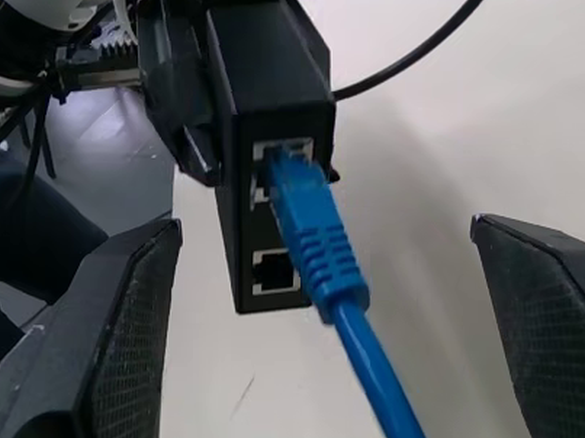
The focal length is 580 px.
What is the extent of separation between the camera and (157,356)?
8.5 cm

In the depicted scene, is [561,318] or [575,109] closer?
[561,318]

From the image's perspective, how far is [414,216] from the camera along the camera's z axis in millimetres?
273

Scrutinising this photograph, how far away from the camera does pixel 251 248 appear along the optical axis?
0.428 ft

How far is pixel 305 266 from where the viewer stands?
0.09 meters

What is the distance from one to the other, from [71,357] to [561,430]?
6.1 cm

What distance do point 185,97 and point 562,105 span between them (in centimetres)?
22.9

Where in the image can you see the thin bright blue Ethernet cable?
[372, 380]

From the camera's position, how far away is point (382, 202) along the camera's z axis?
287 millimetres

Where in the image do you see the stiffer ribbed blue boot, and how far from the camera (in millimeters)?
[307,219], 102 millimeters

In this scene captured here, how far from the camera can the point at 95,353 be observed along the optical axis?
0.06 meters

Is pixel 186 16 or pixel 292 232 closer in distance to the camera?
pixel 292 232

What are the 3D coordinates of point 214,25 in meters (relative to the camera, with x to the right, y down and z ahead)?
(-0.018, -0.044, 0.128)

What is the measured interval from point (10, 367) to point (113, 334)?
1.1cm

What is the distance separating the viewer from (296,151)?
0.370 feet

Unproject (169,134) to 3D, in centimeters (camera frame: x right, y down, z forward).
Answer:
(-2.7, -1.9, 12.5)

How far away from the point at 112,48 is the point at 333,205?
11.2cm

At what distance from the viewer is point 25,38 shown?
24.7cm

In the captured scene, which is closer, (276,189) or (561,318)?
(561,318)
